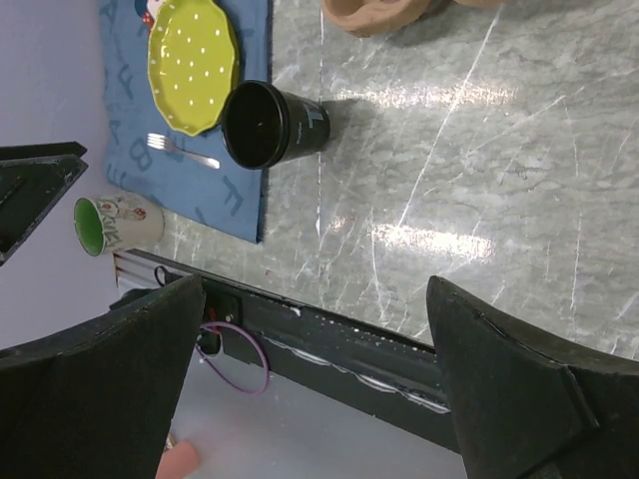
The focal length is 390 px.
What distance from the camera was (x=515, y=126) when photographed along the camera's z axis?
356mm

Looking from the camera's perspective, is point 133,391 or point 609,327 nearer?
point 133,391

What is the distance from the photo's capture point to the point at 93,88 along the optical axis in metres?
0.753

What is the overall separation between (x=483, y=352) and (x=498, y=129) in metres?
0.322

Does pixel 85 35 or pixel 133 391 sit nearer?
pixel 133 391

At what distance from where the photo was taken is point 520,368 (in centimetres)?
7.6

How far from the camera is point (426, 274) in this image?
1.426ft

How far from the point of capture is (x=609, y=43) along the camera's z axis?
0.306m

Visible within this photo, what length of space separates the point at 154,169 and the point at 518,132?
0.581 m

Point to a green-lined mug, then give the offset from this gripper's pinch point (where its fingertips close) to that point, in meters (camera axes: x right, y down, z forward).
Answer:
(115,222), offset (-0.344, -0.044, 0.494)

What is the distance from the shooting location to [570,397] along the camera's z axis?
61 millimetres

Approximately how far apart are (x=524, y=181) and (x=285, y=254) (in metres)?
0.319

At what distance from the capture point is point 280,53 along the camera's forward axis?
1.611ft

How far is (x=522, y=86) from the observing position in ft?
1.137

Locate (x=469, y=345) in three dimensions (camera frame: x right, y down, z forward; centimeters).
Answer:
(3.8, 2.9, 10.4)

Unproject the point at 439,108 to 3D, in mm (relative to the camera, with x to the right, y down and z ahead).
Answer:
(113, -129, 392)

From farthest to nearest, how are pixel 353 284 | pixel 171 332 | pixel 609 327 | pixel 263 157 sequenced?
1. pixel 353 284
2. pixel 263 157
3. pixel 609 327
4. pixel 171 332

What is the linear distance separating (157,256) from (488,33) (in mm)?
658

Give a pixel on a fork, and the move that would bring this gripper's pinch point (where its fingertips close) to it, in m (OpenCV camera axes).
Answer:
[185, 150], offset (-0.222, -0.158, 0.479)
